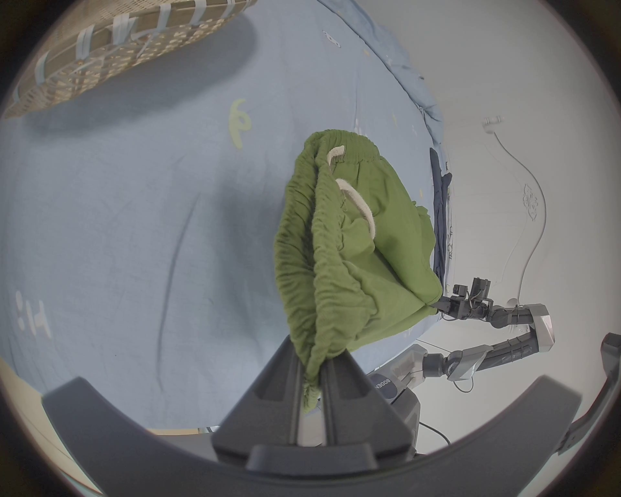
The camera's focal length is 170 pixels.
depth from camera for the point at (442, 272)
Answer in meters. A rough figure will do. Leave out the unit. 0.56
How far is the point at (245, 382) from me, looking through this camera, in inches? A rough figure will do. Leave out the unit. 5
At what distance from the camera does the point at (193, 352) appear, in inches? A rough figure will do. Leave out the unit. 4
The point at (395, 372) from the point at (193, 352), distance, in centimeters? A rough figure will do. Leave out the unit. 47
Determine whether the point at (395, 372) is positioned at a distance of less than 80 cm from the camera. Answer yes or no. yes
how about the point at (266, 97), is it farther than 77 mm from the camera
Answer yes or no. yes
